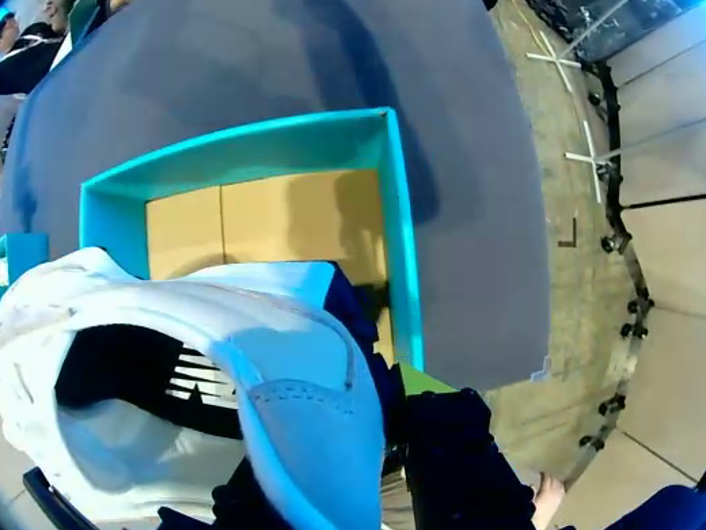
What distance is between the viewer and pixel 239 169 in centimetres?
30.4

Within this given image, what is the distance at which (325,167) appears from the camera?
1.099 ft

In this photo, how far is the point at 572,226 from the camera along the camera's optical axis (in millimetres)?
1103

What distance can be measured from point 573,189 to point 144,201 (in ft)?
5.351

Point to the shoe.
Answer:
[189, 385]

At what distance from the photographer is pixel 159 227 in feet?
1.178

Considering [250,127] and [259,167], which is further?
[259,167]

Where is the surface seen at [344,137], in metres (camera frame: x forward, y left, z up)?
(0.251, 0.010, 0.119)

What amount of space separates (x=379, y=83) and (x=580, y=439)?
2193 millimetres

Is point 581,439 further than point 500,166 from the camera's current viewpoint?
Yes

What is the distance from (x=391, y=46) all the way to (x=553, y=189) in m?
1.176

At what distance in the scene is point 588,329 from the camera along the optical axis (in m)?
1.129

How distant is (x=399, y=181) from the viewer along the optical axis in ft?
0.697

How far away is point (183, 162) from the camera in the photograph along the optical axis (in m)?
0.248

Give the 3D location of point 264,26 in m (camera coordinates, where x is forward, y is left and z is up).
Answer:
(0.343, 0.161, 0.397)

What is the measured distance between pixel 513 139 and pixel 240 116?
399 mm

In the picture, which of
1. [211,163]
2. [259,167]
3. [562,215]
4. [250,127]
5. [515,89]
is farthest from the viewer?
[562,215]

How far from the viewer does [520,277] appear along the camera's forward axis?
0.353 meters
